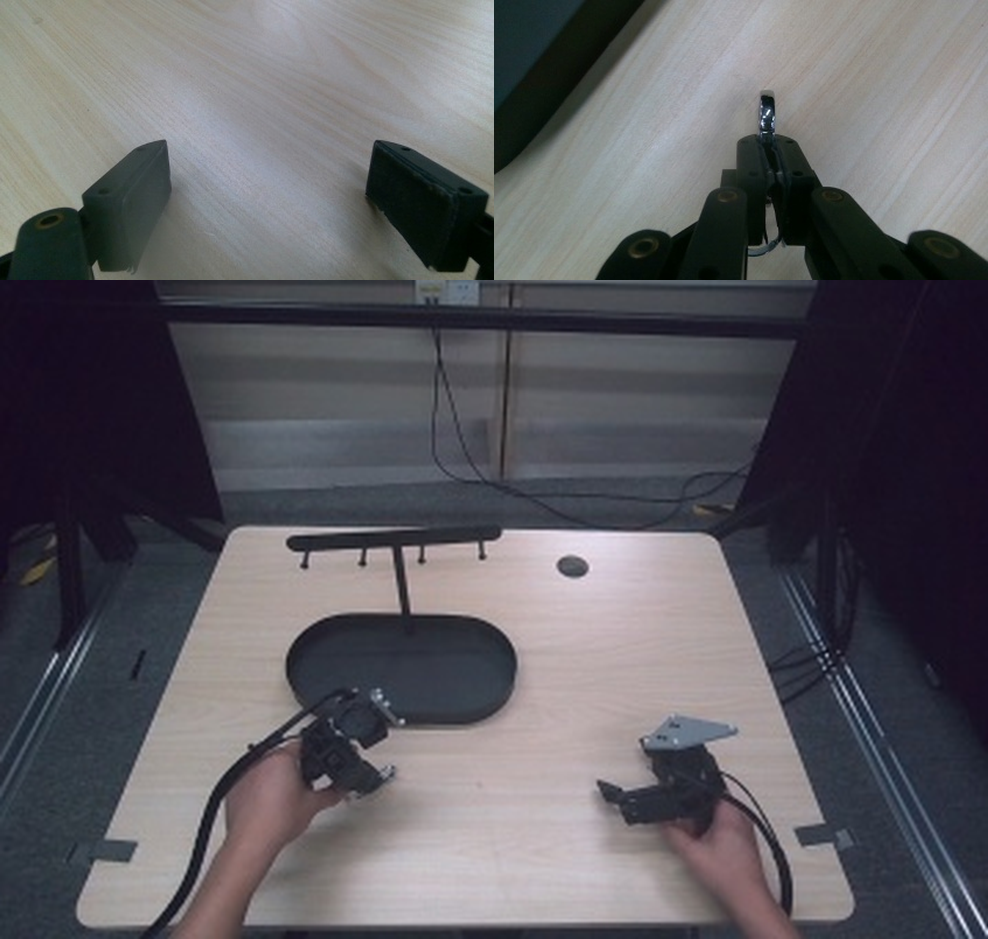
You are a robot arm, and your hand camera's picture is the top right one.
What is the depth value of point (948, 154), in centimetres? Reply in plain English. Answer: From where the picture was taken, point (948, 154) is about 12.8 centimetres away.
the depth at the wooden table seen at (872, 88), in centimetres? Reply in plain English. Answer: The camera sees the wooden table seen at (872, 88) at a depth of 12.3 centimetres.
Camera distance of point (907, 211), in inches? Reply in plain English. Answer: In this image, the depth of point (907, 211) is roughly 5.0 inches.
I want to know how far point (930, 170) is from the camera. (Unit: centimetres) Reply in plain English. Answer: From the lens, point (930, 170) is about 12.7 centimetres away.
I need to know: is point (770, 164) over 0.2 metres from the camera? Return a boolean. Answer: false
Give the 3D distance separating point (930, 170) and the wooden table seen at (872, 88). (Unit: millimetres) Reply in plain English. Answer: A string stretched from point (930, 170) to the wooden table seen at (872, 88) would measure 52 millimetres.
